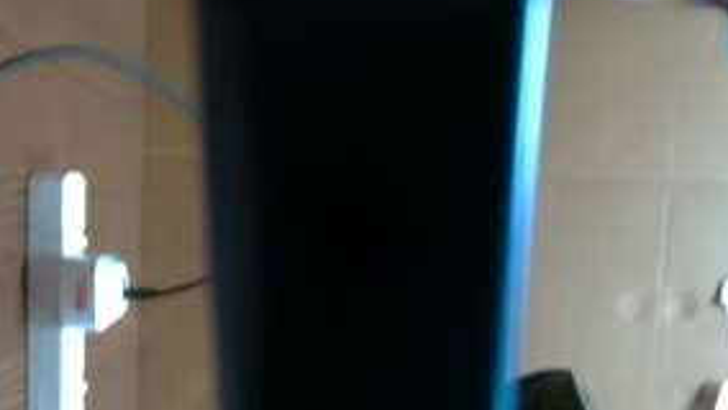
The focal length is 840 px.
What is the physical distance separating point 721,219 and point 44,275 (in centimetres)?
79.1

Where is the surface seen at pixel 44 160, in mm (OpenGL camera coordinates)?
(-228, 31, -599)

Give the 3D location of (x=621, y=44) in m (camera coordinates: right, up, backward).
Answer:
(0.305, 0.188, -0.996)

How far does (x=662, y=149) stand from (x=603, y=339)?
23.9cm

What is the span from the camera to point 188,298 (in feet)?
3.18

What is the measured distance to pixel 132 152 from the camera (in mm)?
886

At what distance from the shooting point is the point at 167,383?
0.96 m

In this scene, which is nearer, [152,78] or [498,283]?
[498,283]

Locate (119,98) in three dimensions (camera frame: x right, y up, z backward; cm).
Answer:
(-24.0, 10.3, -82.6)

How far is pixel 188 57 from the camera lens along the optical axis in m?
0.96

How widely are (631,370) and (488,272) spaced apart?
1.03 metres

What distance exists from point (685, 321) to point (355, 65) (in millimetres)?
1053

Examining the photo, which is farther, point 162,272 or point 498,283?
point 162,272

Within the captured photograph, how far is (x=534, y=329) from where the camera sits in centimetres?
99.9

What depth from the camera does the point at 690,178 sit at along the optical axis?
100.7 cm

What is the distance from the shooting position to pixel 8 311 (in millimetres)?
525

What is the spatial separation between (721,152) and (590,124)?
16.7 cm

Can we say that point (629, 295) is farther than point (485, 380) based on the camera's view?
Yes

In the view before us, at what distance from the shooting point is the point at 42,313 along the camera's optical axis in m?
0.56

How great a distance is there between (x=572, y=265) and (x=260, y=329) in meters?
0.99

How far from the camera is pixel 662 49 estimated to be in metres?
1.00
